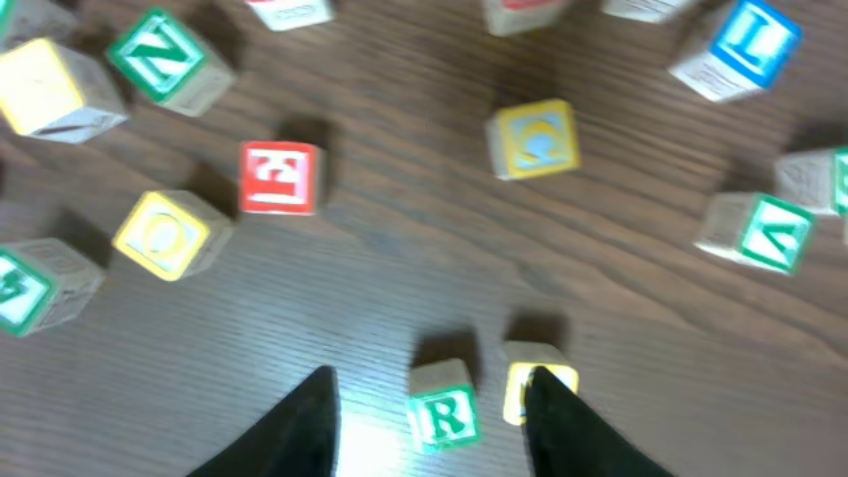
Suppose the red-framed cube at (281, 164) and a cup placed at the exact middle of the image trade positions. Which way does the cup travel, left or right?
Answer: Left
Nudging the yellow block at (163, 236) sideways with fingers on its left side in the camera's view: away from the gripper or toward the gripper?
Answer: Toward the gripper
